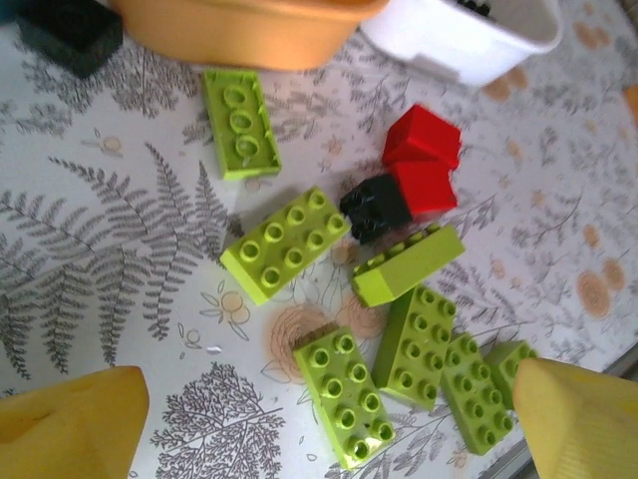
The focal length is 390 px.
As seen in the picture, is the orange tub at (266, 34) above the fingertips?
yes

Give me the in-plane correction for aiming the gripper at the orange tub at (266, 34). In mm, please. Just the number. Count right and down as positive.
(-32, -81)

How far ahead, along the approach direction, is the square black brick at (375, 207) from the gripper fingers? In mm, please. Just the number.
132

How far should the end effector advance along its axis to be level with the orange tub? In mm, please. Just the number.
161

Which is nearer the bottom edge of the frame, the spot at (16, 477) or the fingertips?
the spot at (16, 477)

